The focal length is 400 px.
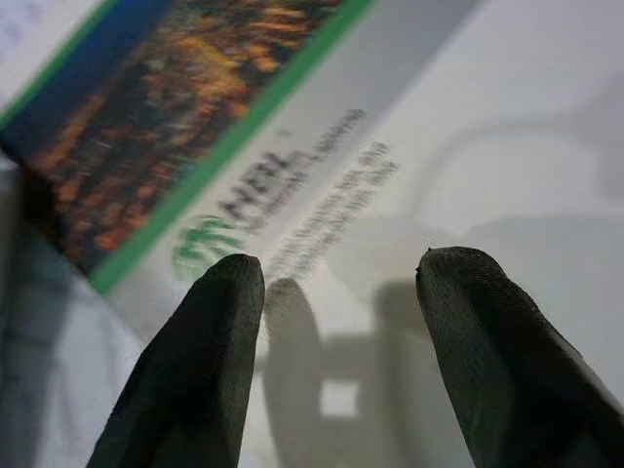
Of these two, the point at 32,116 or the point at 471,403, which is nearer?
the point at 471,403

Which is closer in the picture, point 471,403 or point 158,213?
point 471,403

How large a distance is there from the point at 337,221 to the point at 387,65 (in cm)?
5.8

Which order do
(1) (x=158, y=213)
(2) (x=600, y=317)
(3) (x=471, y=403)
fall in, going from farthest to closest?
(1) (x=158, y=213), (2) (x=600, y=317), (3) (x=471, y=403)

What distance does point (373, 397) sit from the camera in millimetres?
125

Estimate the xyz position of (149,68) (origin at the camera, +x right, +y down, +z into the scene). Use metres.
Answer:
(-0.064, -0.063, 0.149)

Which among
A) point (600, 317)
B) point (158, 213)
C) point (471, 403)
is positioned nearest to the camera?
point (471, 403)

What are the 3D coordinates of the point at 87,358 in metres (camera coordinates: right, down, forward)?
(-0.080, 0.044, 0.136)

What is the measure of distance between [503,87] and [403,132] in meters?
0.037

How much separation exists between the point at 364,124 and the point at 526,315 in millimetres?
88

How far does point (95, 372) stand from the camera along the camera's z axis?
0.442 ft

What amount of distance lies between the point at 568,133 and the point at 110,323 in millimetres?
168

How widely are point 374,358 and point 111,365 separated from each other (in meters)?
0.090

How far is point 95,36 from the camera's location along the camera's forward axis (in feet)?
0.508

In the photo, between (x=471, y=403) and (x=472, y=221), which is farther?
(x=472, y=221)

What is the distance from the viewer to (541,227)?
0.124 m

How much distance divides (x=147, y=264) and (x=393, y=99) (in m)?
0.104

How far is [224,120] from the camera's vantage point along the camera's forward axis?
0.467ft

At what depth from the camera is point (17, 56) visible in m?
0.162

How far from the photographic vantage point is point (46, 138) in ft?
0.493

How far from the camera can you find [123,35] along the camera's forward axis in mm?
153

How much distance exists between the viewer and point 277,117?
0.140 metres

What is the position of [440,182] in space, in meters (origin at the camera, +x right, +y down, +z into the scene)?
(0.041, -0.017, 0.130)
